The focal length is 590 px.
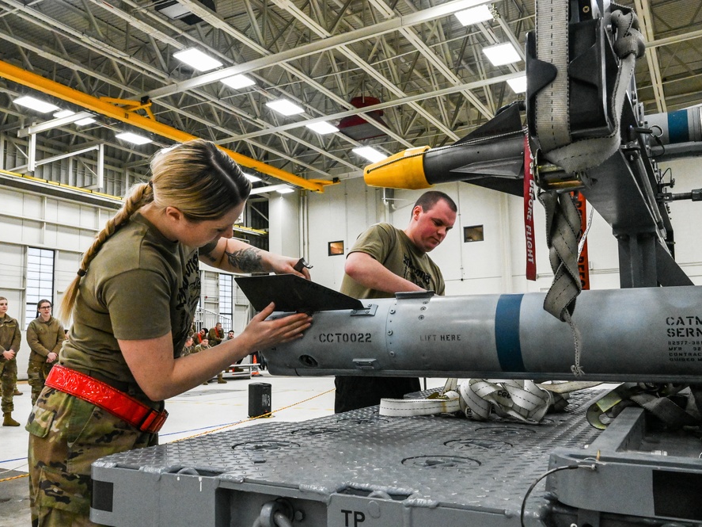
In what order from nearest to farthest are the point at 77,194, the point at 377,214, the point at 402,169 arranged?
the point at 402,169 < the point at 77,194 < the point at 377,214

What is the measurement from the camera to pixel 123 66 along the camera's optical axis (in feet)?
42.2

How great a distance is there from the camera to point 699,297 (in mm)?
1716

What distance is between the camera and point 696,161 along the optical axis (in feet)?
47.4

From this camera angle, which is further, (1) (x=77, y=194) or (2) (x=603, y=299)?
(1) (x=77, y=194)

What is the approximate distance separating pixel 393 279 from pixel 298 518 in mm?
1835

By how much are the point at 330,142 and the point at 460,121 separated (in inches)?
139

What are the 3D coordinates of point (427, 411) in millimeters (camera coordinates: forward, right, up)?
(2429, 315, -608)

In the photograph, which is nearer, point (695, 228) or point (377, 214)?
point (695, 228)

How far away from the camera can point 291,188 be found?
1801 cm

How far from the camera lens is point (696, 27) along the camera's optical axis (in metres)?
11.7

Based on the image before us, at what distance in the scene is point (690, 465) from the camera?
98cm

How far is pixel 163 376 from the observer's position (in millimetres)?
1610

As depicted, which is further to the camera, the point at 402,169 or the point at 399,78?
the point at 399,78

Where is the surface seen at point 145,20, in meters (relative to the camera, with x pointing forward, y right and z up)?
(10.50, -3.70, 4.36)

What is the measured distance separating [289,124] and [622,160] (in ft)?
41.8

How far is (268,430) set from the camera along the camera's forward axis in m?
2.02

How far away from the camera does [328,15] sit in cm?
1088

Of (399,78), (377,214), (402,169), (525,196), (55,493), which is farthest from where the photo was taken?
(377,214)

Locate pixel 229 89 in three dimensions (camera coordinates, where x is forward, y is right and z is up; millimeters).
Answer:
(13396, -2767, 3958)

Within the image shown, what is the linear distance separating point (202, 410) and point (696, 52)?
12321mm

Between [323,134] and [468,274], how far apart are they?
5.81 metres

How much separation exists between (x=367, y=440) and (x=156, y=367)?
690mm
